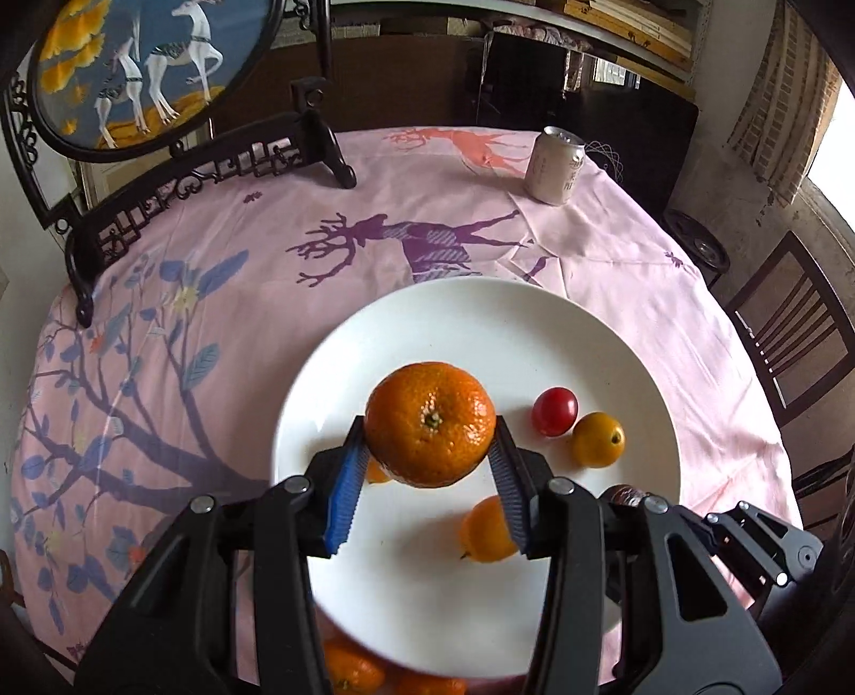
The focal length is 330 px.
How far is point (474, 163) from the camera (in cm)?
41.2
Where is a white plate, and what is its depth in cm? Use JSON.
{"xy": [399, 587], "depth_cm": 14.3}
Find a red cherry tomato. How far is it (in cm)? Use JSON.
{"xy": [556, 406], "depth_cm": 18.6}
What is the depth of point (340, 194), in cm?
34.5
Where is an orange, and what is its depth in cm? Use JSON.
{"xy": [428, 416], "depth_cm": 9.9}
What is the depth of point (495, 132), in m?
0.50
